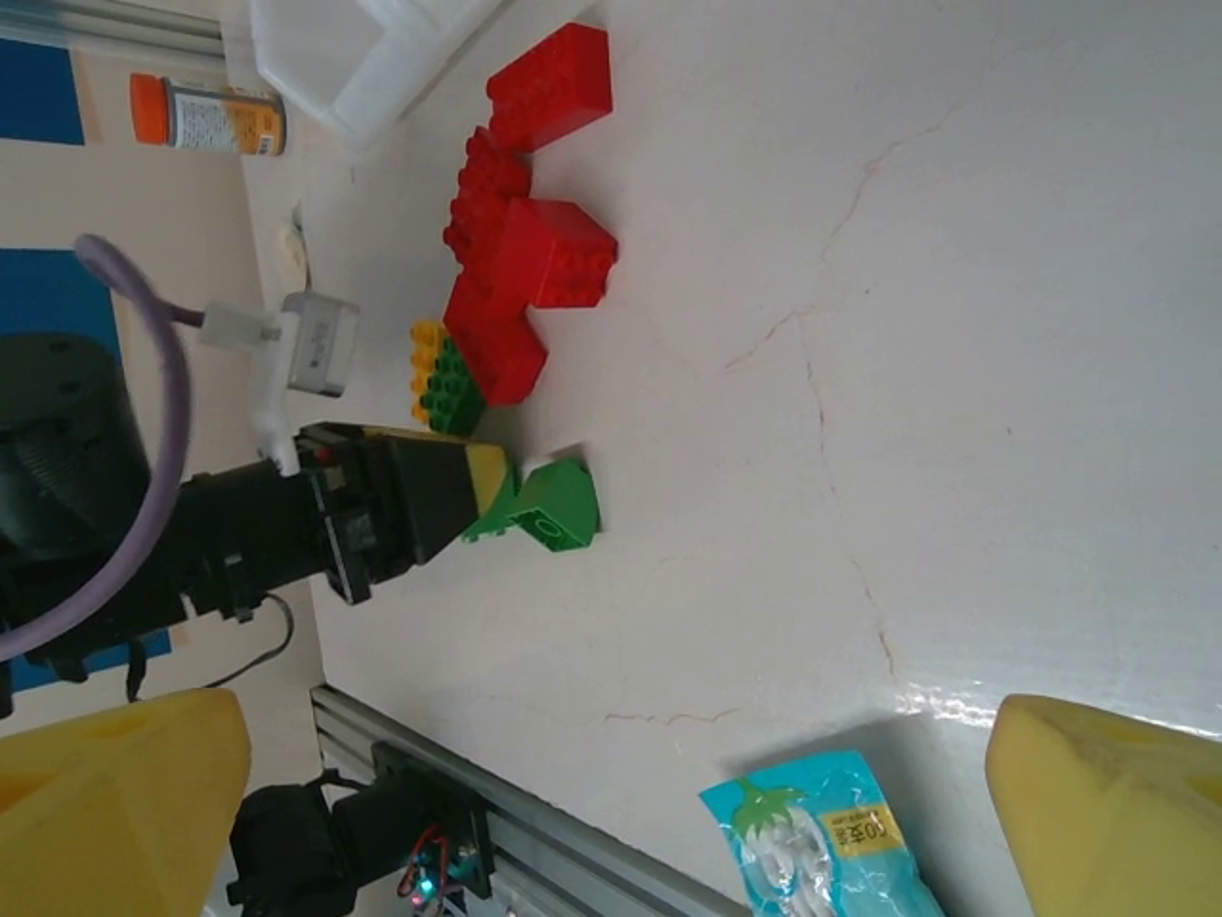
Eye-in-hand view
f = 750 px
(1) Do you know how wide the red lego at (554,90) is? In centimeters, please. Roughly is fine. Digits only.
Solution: 4
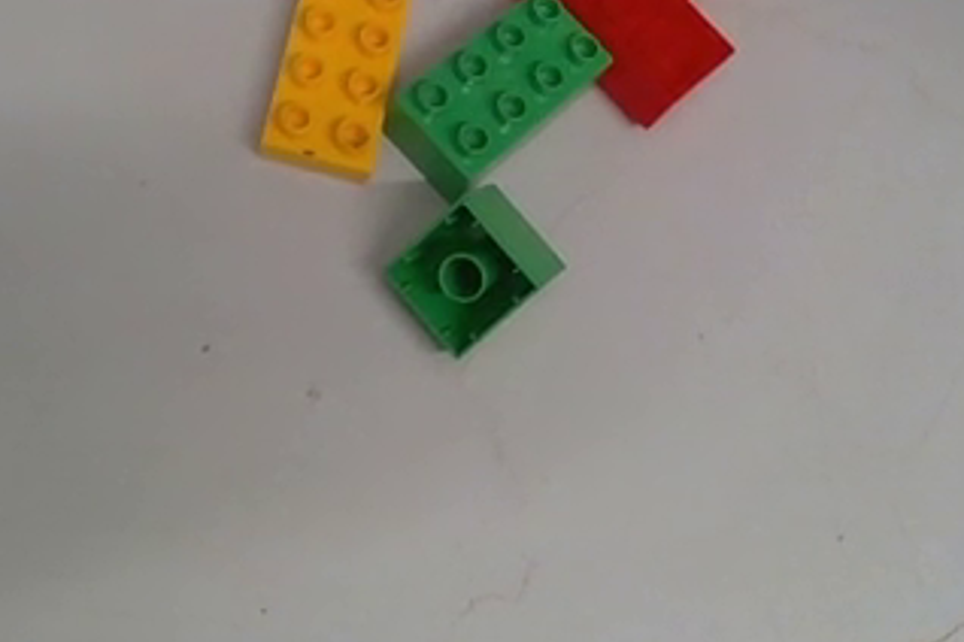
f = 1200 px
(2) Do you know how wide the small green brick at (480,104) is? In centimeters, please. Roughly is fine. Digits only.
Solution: 3
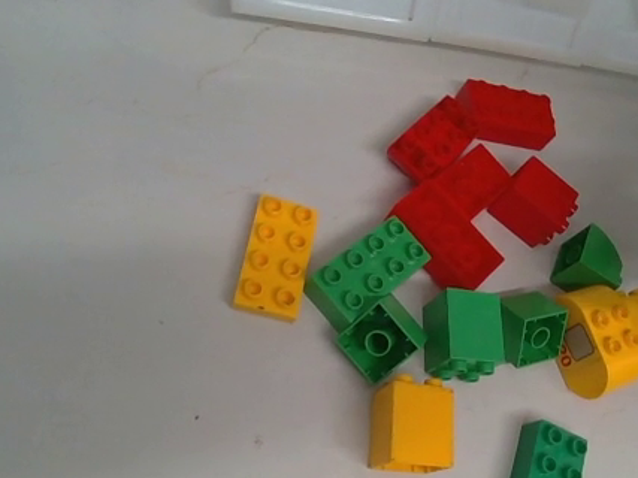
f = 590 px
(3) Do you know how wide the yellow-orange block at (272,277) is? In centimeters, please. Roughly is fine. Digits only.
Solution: 3
